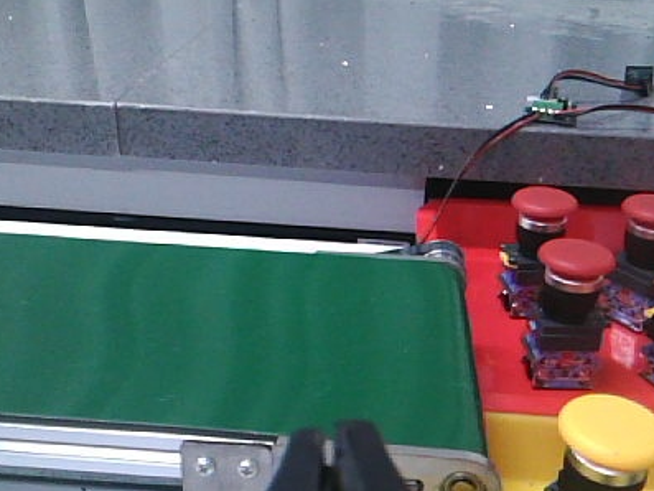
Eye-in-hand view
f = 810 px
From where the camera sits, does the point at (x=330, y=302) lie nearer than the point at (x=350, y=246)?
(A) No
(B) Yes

(B)

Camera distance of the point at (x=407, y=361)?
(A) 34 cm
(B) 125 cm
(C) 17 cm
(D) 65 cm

(A)

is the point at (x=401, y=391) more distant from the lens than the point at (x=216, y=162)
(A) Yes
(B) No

(B)

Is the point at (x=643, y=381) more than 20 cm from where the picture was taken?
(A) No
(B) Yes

(B)

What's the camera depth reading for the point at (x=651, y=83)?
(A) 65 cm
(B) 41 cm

(A)

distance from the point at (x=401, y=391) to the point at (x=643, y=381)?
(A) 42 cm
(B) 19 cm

(B)

